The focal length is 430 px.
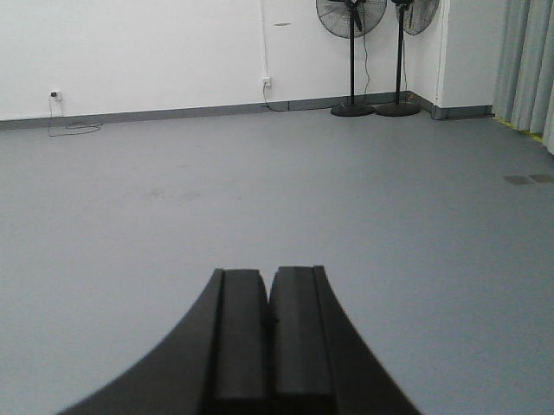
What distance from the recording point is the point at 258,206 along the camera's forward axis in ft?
7.461

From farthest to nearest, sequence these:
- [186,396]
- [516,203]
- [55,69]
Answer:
[55,69] → [516,203] → [186,396]

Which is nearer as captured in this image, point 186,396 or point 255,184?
point 186,396

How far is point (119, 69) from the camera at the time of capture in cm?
410.4

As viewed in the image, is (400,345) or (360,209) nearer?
(400,345)

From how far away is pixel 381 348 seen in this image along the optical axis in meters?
1.305

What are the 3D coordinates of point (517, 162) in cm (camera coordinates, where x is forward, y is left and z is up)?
(254.5, -144.8, 16.1)

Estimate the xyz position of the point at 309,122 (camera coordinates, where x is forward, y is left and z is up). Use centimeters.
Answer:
(374.1, -35.2, 59.1)

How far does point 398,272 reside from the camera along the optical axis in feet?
5.391

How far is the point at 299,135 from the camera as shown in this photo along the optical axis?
133.82 inches

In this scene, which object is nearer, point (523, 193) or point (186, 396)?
point (186, 396)

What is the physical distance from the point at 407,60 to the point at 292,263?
9.889 feet

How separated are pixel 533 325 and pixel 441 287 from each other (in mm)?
293

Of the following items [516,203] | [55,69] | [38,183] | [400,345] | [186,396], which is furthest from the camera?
[55,69]

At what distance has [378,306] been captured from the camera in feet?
4.857

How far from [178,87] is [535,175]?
10.058 feet

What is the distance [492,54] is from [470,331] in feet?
8.752

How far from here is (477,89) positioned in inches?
134.19

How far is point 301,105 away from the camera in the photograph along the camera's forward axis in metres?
4.205

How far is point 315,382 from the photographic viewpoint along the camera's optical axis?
89 mm

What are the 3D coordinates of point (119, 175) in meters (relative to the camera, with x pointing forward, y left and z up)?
(2.871, 0.995, 0.096)

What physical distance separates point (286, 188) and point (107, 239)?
0.989 metres

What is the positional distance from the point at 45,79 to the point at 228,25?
1.828 meters
